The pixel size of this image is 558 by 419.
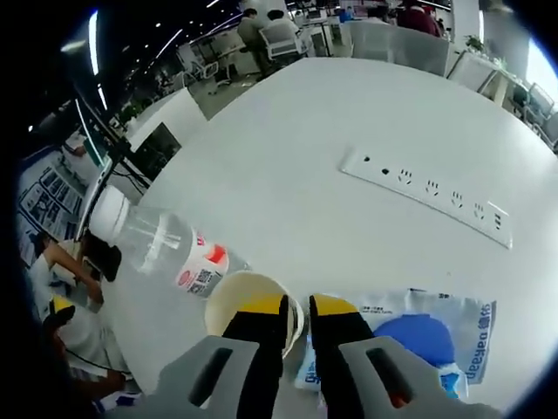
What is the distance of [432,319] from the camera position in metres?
0.13

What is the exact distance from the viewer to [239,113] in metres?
0.45

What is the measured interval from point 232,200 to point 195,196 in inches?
3.70

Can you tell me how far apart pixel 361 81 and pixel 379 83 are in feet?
0.18

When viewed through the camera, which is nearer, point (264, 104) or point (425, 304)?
point (425, 304)

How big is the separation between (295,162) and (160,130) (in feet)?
5.19

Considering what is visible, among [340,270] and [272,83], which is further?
[272,83]

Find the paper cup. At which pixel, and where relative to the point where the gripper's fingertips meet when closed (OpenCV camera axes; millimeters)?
[224, 306], offset (-65, 18, -3)

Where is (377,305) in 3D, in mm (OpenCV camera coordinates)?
(85, 93, 156)

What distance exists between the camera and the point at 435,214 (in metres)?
0.19

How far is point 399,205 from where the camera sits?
0.698ft

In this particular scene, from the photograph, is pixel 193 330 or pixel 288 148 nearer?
pixel 193 330

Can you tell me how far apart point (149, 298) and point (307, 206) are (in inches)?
12.77

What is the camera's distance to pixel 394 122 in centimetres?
29.1

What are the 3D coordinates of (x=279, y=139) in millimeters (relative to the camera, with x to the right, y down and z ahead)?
(-27, -141, 335)

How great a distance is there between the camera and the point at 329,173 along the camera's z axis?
10.43 inches

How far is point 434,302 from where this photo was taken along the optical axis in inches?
5.30

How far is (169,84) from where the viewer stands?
2895 millimetres
